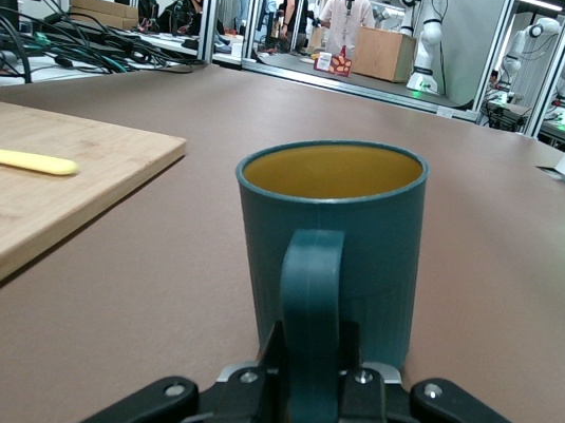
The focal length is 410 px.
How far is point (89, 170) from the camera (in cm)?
31.5
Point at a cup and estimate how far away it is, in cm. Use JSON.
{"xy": [332, 208], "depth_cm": 13.9}
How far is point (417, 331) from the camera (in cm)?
24.2
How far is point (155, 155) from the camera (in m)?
0.380
